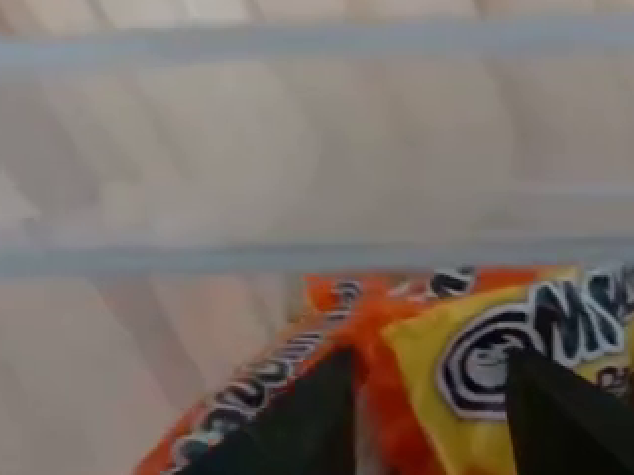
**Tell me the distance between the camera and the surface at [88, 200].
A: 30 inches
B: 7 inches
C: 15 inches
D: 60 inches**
B

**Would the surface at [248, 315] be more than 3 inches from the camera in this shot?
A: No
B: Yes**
B

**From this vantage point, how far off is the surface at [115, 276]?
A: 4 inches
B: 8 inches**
B

